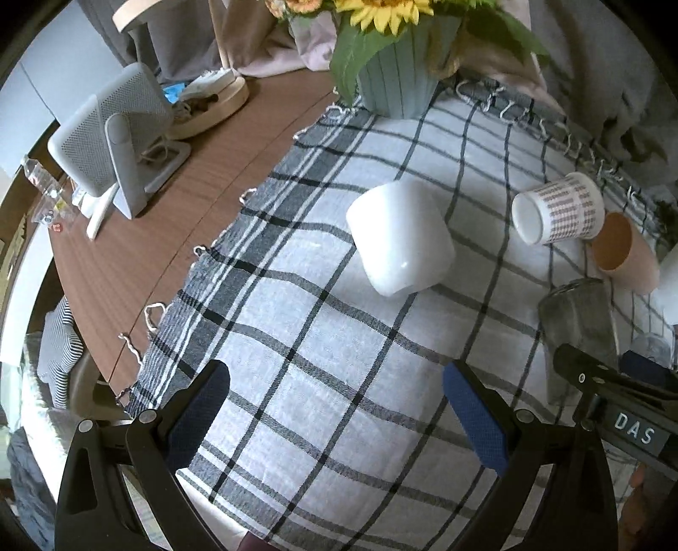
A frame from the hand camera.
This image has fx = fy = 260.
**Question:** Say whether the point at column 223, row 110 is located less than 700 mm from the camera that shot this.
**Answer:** yes

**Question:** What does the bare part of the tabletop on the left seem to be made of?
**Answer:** It seems to be made of brown wood or a wood-look material.

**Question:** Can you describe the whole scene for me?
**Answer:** A table is partly covered by a fringed white and dark checked cloth, with several cups lying or standing on it and a pot of flowers at the back. A light grey device on a stand sits on the bare wooden part to the left. Two dark gripper fingers reach in from the bottom of the view.

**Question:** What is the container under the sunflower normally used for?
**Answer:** It is normally used for holding flowers or plants.

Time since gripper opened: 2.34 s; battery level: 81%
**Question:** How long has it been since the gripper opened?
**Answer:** 2.34 s

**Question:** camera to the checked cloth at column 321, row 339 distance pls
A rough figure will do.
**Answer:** ~194 mm

